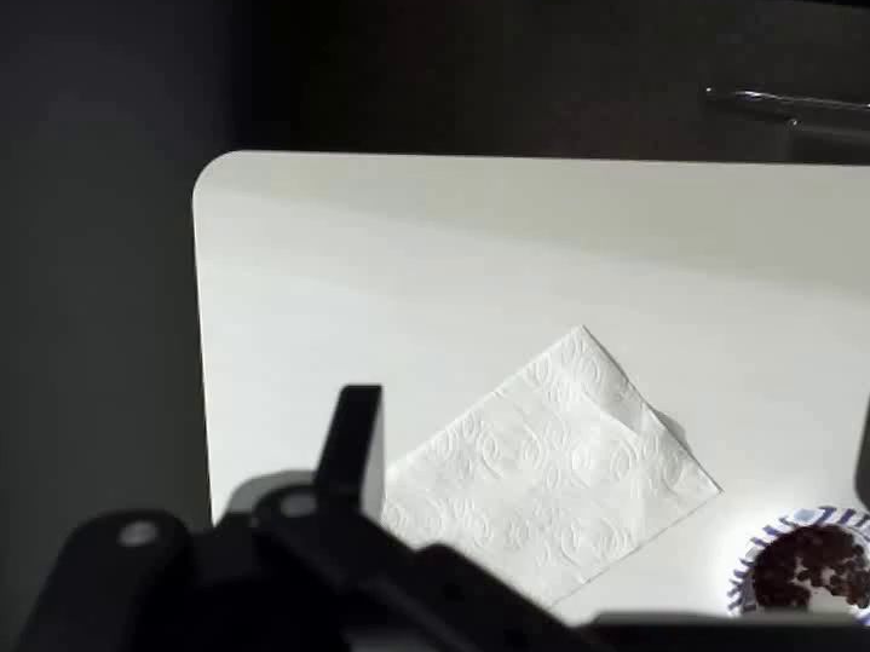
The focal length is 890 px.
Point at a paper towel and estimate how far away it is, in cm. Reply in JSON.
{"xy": [556, 477], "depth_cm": 73.3}
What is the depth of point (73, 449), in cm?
106.3
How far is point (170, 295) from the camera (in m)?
1.002
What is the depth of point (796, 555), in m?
0.724
